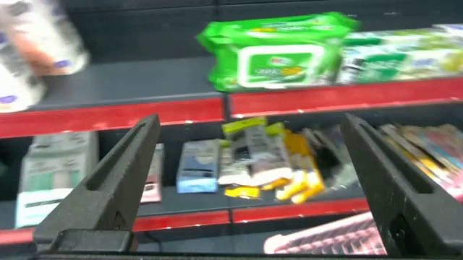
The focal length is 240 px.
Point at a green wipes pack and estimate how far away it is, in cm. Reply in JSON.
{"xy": [277, 53], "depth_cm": 31.8}
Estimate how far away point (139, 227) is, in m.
0.684
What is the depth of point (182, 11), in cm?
57.8
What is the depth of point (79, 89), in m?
0.406
